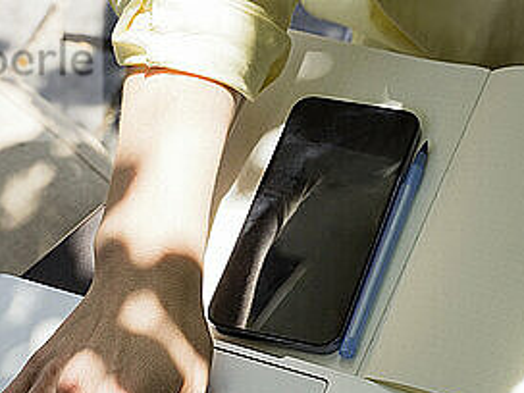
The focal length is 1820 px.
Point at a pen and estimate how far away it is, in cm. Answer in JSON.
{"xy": [384, 253], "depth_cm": 98.7}
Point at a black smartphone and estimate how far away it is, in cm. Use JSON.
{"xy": [314, 224], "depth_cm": 99.3}
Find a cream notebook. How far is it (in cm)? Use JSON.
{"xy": [501, 230], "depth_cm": 98.3}
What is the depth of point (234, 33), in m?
1.02
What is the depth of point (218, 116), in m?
1.01
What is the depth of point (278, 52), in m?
1.04
